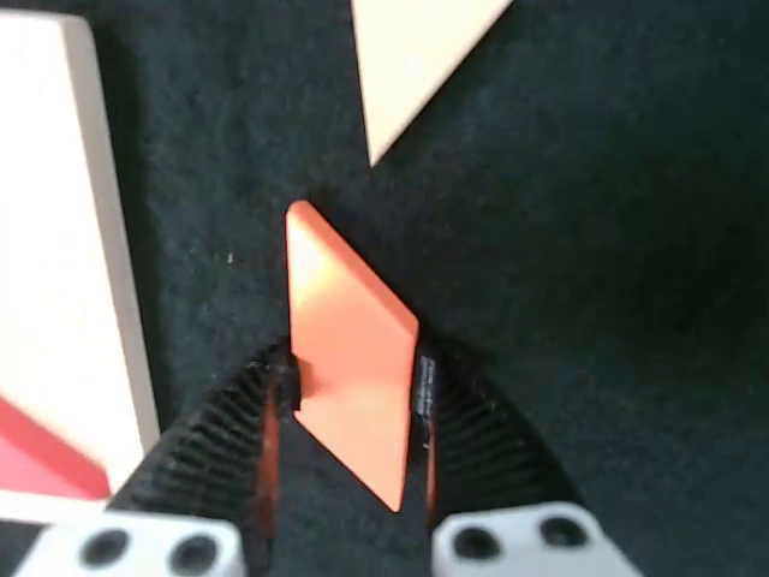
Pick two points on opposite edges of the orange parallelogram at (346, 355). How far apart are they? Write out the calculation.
True size ≈ 2.6 cm
Opposite edges: (296, 358), (414, 352)
Size in pixels = √((414 − 296)² + (358 − 352)²) = 118 px
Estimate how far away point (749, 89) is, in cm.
9.1
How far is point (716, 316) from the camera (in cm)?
11.1
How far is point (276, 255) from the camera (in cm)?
11.0
